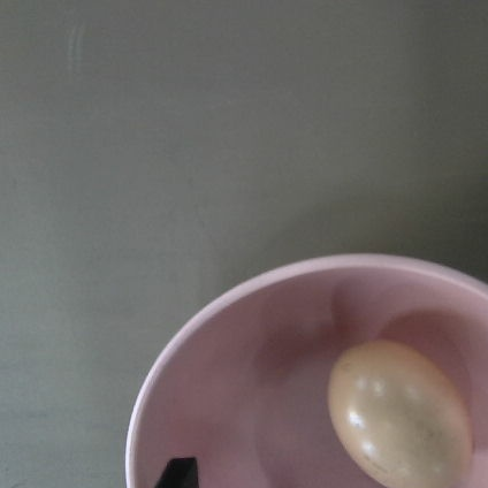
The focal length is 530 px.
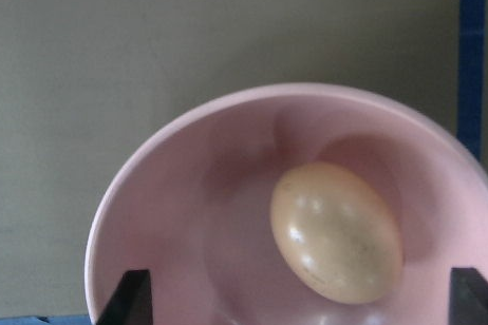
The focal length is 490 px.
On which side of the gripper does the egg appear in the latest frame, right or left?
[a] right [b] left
[a]
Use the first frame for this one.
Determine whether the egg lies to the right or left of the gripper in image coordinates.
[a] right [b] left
[a]
